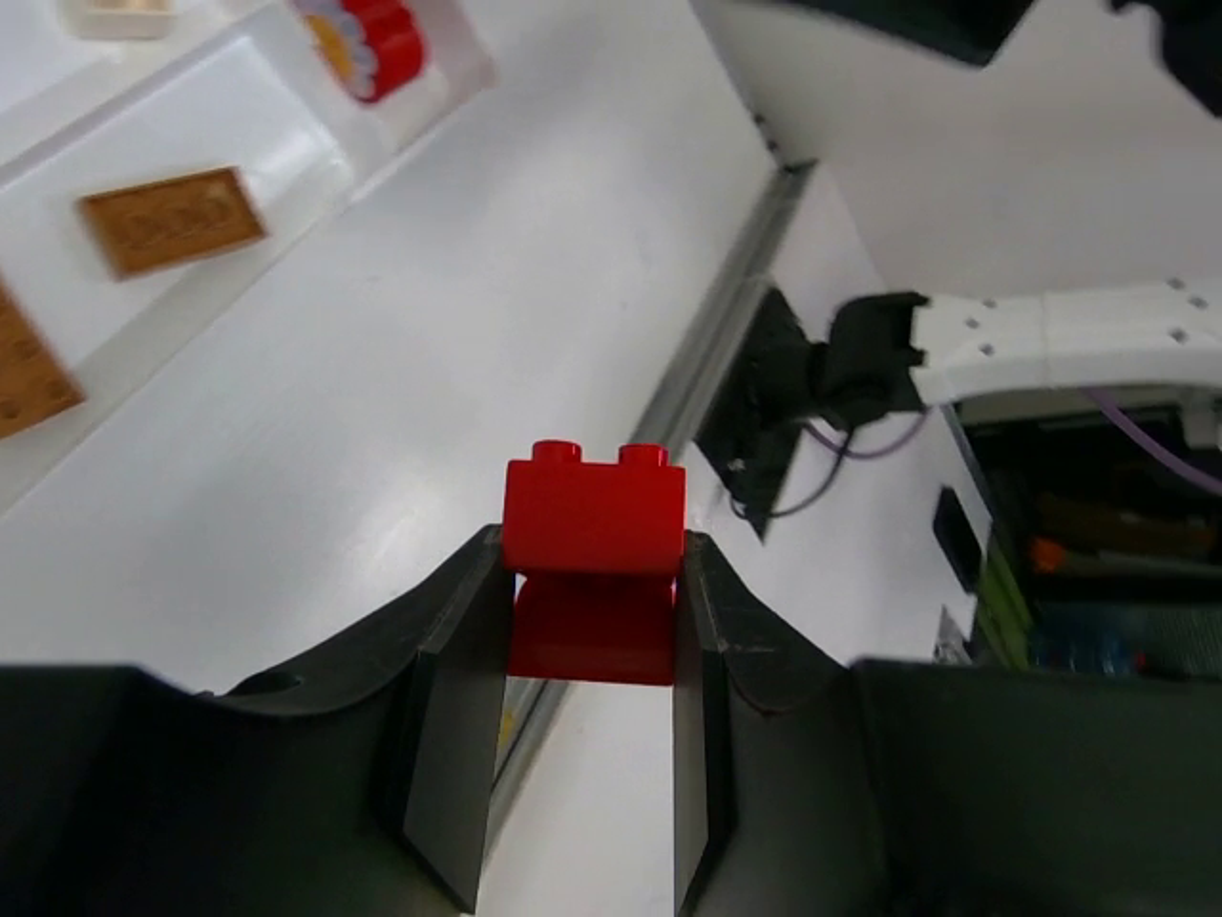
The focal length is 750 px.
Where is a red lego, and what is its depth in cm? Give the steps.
Position in the image: (594, 512)
Edges: (590, 681), (595, 463)
Apparent size = √((595 − 590)² + (681 − 463)²) = 218 px
Actual size ≈ 4.0 cm
Distance = focal length × actual size / apparent size = 750 × 4.0 / 218 = 13.8 cm
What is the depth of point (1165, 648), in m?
3.850
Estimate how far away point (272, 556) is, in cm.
33.6
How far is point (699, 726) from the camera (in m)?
0.082
